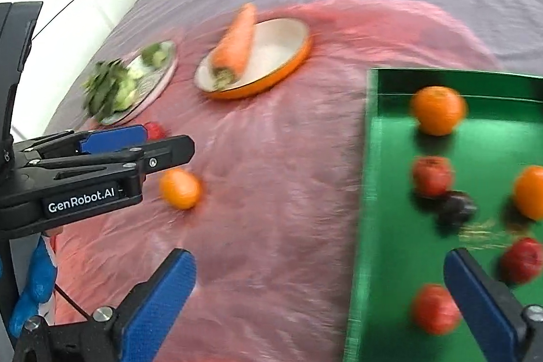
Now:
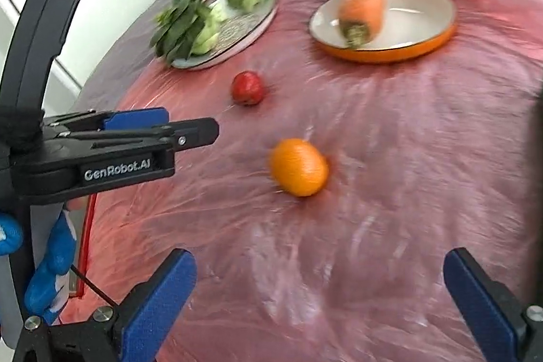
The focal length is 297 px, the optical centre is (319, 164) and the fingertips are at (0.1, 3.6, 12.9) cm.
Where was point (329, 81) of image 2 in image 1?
[207, 118]
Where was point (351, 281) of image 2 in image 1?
[213, 264]
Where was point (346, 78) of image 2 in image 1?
[218, 114]
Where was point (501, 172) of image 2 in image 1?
[322, 165]
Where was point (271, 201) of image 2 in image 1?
[167, 216]
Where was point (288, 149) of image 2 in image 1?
[170, 176]
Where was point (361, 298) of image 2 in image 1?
[221, 275]
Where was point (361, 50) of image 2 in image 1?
[226, 90]
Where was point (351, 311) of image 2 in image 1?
[215, 285]
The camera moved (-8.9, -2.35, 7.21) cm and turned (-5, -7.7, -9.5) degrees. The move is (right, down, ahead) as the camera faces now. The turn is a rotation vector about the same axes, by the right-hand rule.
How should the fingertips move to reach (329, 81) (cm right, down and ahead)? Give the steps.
Same point in image 1: (207, 118)
Lens distortion: too large to triangulate
Depth by eye ≈ 27.7 cm
Right of the camera ≈ 1.0 cm
Down from the camera ≈ -8.0 cm
Offset = (right, down, depth) − fingertips = (1.0, -8.0, 27.7) − (0.1, 3.6, 12.9) = (0.9, -11.6, 14.8) cm
Between the fingers? no
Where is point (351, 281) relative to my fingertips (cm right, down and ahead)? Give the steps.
Same point in image 1: (213, 264)
Lens distortion: too large to triangulate
Depth by eye ≈ 17.6 cm
Right of the camera ≈ 2.0 cm
Down from the camera ≈ 7.4 cm
Offset = (right, down, depth) − fingertips = (2.0, 7.4, 17.6) − (0.1, 3.6, 12.9) = (1.9, 3.8, 4.7) cm
Between the fingers? no
